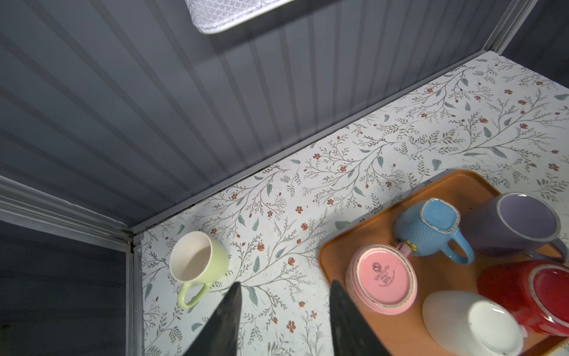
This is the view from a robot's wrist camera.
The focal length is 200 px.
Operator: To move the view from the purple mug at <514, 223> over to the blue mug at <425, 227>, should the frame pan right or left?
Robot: Left
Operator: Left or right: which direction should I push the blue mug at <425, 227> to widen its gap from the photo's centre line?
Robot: Right
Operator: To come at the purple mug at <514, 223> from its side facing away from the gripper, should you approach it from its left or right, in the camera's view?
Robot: Right
